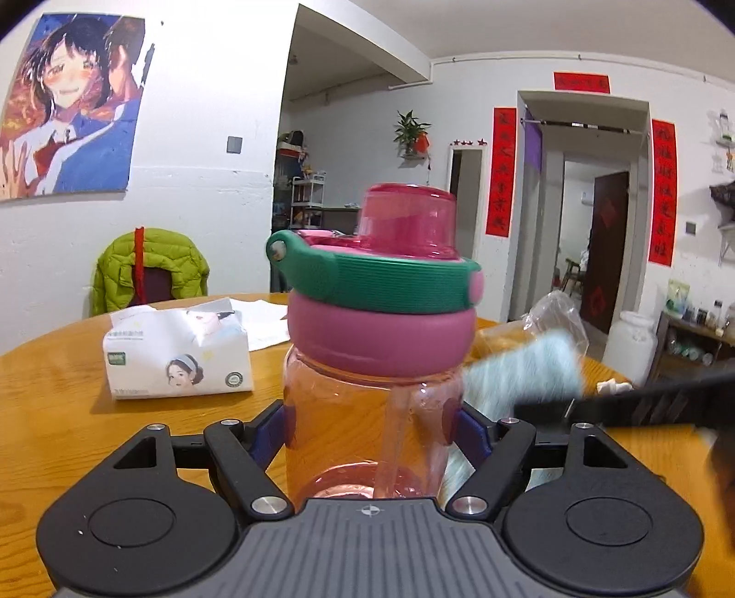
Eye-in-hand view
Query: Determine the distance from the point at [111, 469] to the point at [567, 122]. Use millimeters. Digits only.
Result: 3197
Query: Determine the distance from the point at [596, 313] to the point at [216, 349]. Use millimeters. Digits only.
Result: 4183
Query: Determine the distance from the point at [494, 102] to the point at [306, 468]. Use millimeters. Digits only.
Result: 3092
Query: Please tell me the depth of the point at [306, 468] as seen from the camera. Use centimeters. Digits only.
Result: 10.4
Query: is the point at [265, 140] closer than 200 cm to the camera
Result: yes
